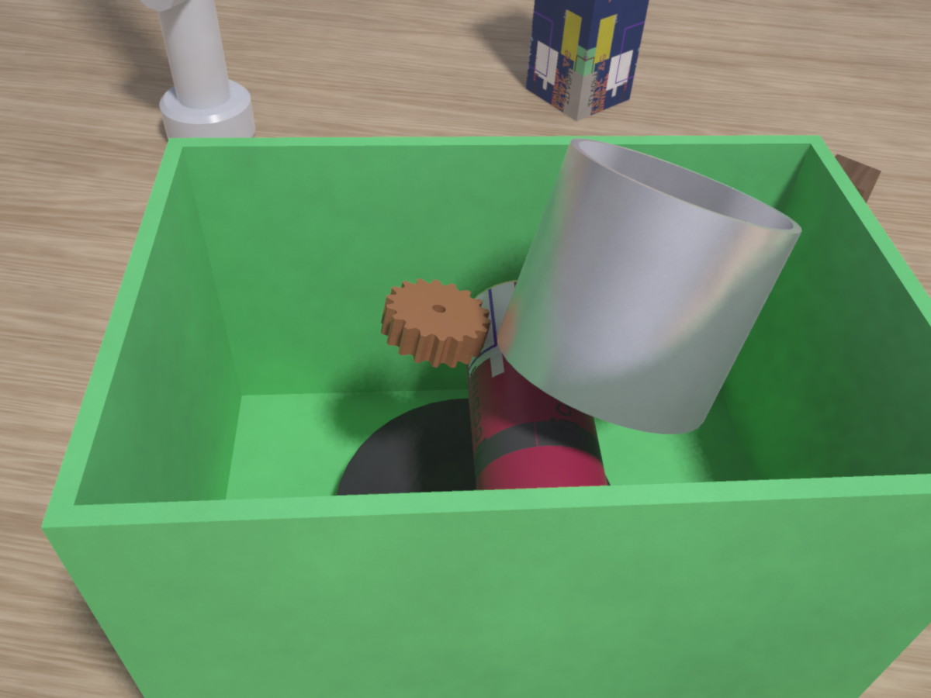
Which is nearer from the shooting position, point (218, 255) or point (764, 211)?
point (764, 211)

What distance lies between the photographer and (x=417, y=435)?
451 mm

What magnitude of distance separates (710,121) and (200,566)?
62.0 cm

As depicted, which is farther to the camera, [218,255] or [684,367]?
[218,255]

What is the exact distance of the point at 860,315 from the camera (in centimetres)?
34.7

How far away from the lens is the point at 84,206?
1.994 feet

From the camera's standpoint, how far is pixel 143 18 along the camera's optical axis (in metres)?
0.823

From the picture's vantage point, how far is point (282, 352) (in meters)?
0.461

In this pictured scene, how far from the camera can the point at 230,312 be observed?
0.437 meters

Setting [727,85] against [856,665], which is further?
[727,85]

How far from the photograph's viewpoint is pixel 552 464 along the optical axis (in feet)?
1.033

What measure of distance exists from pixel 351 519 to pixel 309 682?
0.114 m

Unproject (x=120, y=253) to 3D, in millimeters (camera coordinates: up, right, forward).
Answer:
(66, -238, 572)

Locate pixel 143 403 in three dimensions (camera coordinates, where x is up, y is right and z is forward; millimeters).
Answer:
(-20, -117, 301)

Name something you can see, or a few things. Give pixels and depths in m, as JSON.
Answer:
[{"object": "mug", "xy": [641, 288], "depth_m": 0.272}]

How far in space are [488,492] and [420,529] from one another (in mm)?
23

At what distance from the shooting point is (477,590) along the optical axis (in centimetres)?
27.3

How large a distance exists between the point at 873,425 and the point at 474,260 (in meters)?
0.198
